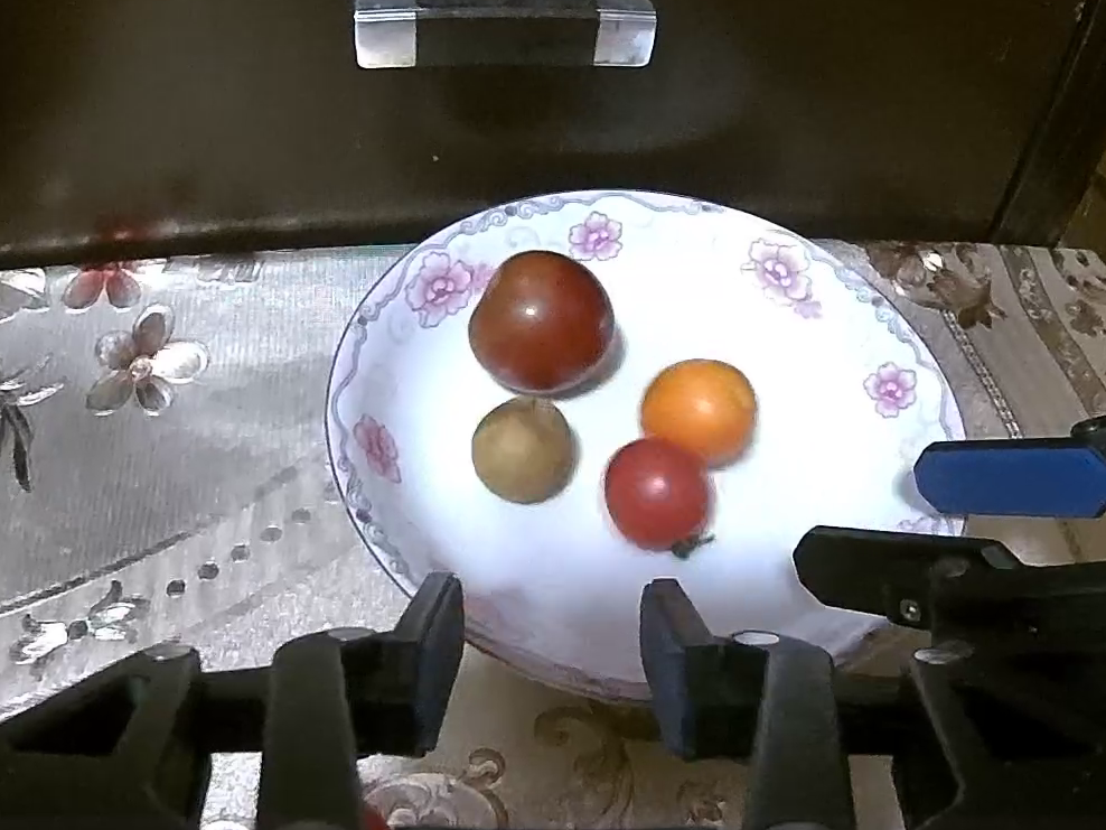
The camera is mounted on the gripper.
To bring the brown-green round fruit @ (525, 449) horizontally closer to the orange fruit @ (699, 410), is moving it rightward in the image the wrong way?
Answer:
no
In image coordinates where y increases downward, which object has the smaller y value: the metal handle or the small red tomato @ (656, 494)?
Answer:
the metal handle
After spinning the image half a turn, is the white floral plate @ (827, 320) on the right-hand side?
Answer:
no
If every pixel's x is replaced by image width minus x, does the orange fruit @ (699, 410) then sit to the left or right of the metal handle?
Answer:
left
